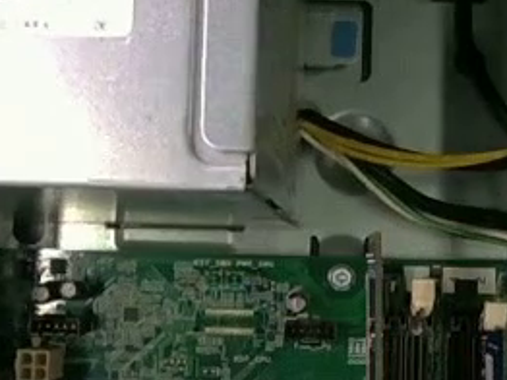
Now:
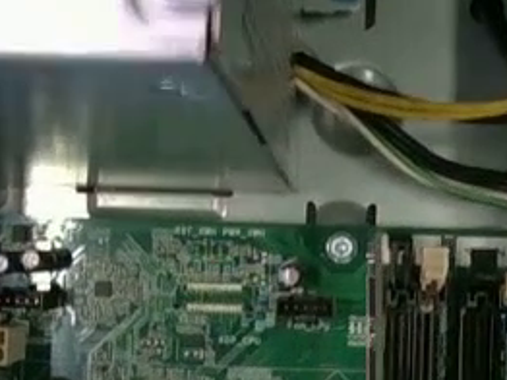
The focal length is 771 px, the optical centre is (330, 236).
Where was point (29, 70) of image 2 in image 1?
[113, 191]
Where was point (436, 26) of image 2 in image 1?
[425, 78]
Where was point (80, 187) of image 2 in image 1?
[109, 223]
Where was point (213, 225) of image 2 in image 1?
[228, 258]
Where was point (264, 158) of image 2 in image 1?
[276, 215]
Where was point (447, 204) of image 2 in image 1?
[435, 236]
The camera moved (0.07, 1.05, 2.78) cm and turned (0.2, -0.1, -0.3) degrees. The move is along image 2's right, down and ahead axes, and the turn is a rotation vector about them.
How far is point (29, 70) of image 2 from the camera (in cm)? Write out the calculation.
In image 1: (113, 191)
Lens distortion: small
Corrected for the turn = (113, 191) rotated by (-0.2, 0.1, 0.3) degrees = (115, 193)
Shift in y = 193 - 70 = 123 px
Pixels from centre = 193 - 236 = -43 px
Depth = (focal length × move down - pixels from centre × move ahead) / shift = (771 × 1.05 - (-43) × 2.78) / 123 = (809.55 - (-119.54)) / 123 = 929.09 / 123 = 7.6 cm
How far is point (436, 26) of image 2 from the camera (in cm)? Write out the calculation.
In image 1: (425, 78)
Lens distortion: small
Corrected for the turn = (425, 78) rotated by (-0.2, 0.1, 0.3) degrees = (427, 81)
Shift in y = 81 - 26 = 55 px
Pixels from centre = 81 - 236 = -155 px
Depth = (focal length × move down - pixels from centre × move ahead) / shift = (771 × 1.05 - (-155) × 2.78) / 55 = (809.55 - (-430.9)) / 55 = 1240.45 / 55 = 22.6 cm
